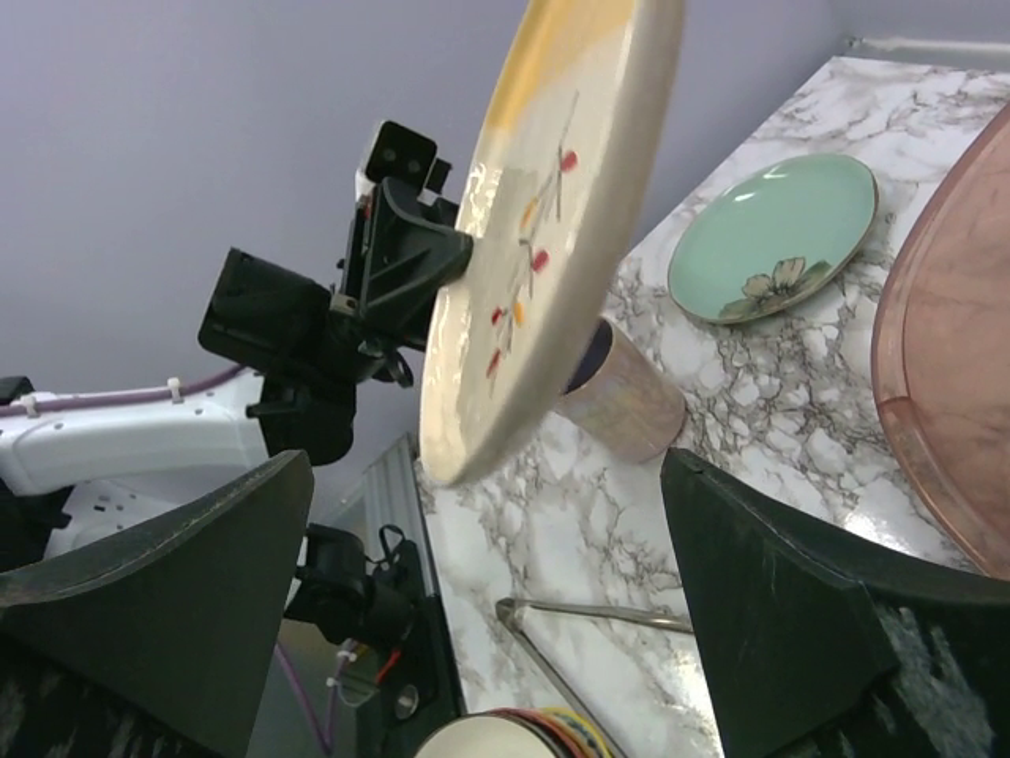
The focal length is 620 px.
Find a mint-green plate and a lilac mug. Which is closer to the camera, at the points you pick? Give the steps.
Mint-green plate: at (774, 236), depth: about 60.1 cm
Lilac mug: at (624, 403), depth: about 50.2 cm
Depths: 50.2 < 60.1
Answer: lilac mug
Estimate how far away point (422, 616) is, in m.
0.635
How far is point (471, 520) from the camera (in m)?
0.680
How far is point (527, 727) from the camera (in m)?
0.349
